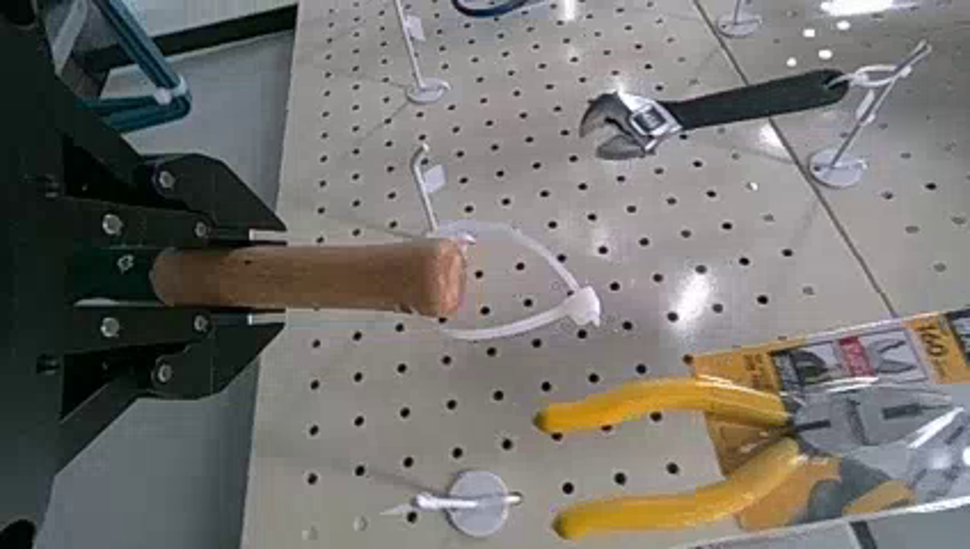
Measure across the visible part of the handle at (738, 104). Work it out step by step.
Physical span: about 9.2 cm
Edges: (676, 118), (847, 82)
Apparent span = sqrt((847 - 676)^2 + (118 - 82)^2) = 175 px
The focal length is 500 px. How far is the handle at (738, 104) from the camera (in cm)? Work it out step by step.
Depth = focal length * physical span / apparent span = 500 * 9.2 / 175 = 26.3 cm
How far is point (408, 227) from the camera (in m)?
0.372
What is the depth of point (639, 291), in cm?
32.2
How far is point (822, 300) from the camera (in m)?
0.303
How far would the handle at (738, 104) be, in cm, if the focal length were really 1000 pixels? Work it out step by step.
Depth = focal length * physical span / apparent span = 1000 * 9.2 / 175 = 52.6 cm
